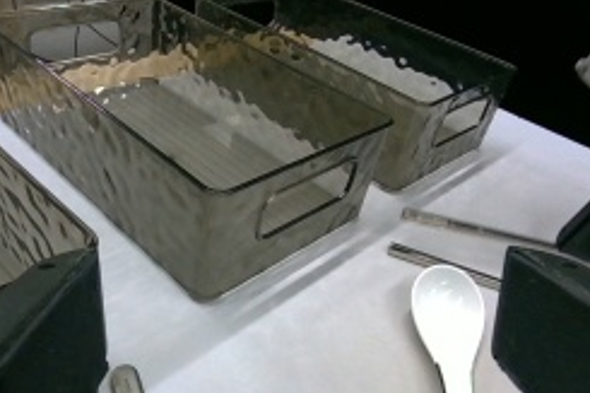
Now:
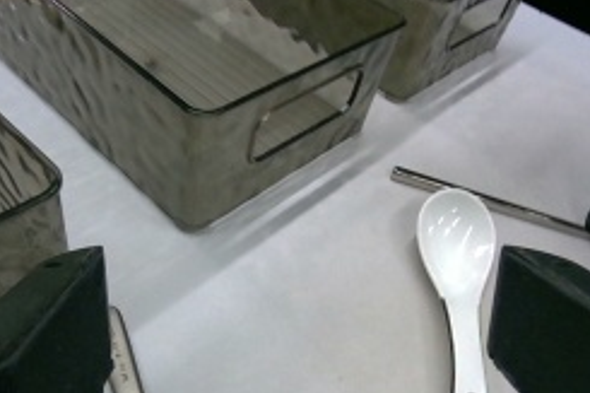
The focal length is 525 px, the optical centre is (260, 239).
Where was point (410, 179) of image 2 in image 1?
[405, 254]
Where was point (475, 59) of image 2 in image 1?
[461, 156]
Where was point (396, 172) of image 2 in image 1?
[392, 248]
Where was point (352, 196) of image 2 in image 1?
[351, 273]
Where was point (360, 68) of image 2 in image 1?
[354, 160]
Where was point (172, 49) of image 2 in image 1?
[189, 146]
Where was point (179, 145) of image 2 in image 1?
[196, 221]
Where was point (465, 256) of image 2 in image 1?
[457, 325]
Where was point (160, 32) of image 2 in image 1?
[178, 132]
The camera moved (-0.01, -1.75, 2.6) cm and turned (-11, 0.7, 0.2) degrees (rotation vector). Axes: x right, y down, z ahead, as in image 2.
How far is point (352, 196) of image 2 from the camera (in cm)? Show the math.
Match in image 1: (351, 273)
Lens distortion: small
Corrected for the turn = (351, 273) rotated by (11, -0.7, -0.2) degrees = (345, 172)
Shift in y = 172 - 196 = -24 px
Pixels from centre = 172 - 239 = -67 px
Depth = (focal length * move down - pixels from centre * move ahead) / shift = (525 * (-1.75) - (-67) * 2.6) / (-24) = (-918.75 - (-174.2)) / (-24) = -744.55 / (-24) = 31.0 cm
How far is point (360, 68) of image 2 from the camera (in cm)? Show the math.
Match in image 1: (354, 160)
Lens distortion: small
Corrected for the turn = (354, 160) rotated by (11, -0.7, -0.2) degrees = (351, 52)
Shift in y = 52 - 68 = -16 px
Pixels from centre = 52 - 239 = -187 px
Depth = (focal length * move down - pixels from centre * move ahead) / shift = (525 * (-1.75) - (-187) * 2.6) / (-16) = (-918.75 - (-486.2)) / (-16) = -432.55 / (-16) = 27.0 cm
